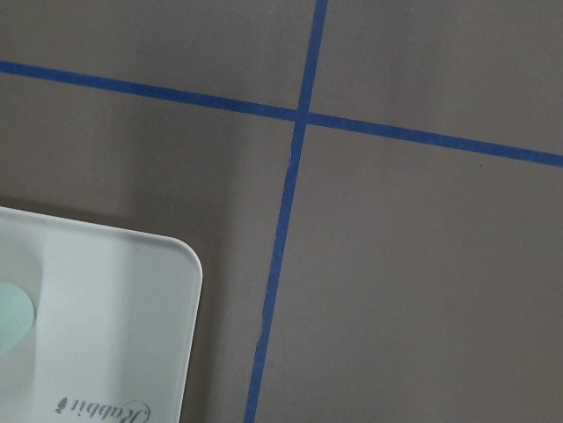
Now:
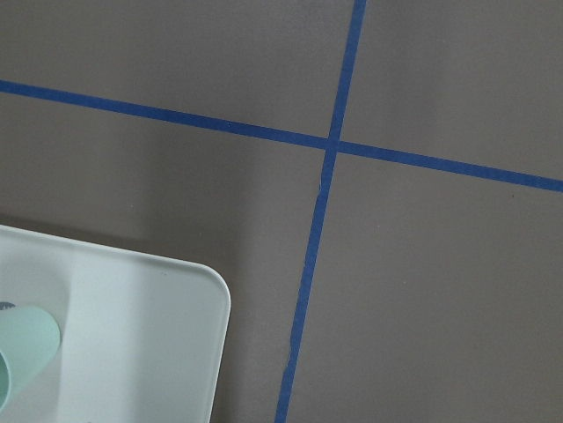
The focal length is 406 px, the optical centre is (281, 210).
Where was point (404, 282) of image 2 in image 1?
[375, 253]
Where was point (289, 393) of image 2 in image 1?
[263, 365]
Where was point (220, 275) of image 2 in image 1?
[191, 248]
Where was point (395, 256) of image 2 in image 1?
[366, 227]
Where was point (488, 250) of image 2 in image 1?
[458, 220]
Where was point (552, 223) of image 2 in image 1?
[520, 192]
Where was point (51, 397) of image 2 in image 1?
[27, 373]
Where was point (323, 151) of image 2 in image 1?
[292, 123]
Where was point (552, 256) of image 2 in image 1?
[522, 225]
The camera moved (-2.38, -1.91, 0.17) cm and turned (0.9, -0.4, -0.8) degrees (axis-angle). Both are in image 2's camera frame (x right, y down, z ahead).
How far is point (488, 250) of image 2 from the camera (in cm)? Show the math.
Match in image 1: (458, 220)
Lens distortion: small
Without the rotation = (458, 220) rotated by (-0.9, 0.4, 0.8) degrees = (461, 229)
Disparity in x = 461 - 488 = -27 px
Pixels from centre = 461 - 281 = 180 px
Depth = (focal length * move right - pixels from centre * move ahead) / disparity = (406 * (-2.38) - 180 * 0.17) / (-27) = (-966.28 - 30.6) / (-27) = -996.88 / (-27) = 36.9 cm
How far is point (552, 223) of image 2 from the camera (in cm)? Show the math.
Match in image 1: (520, 192)
Lens distortion: small
Without the rotation = (520, 192) rotated by (-0.9, 0.4, 0.8) degrees = (524, 202)
Disparity in x = 524 - 552 = -28 px
Pixels from centre = 524 - 281 = 243 px
Depth = (focal length * move right - pixels from centre * move ahead) / disparity = (406 * (-2.38) - 243 * 0.17) / (-28) = (-966.28 - 41.31) / (-28) = -1007.59 / (-28) = 36.0 cm
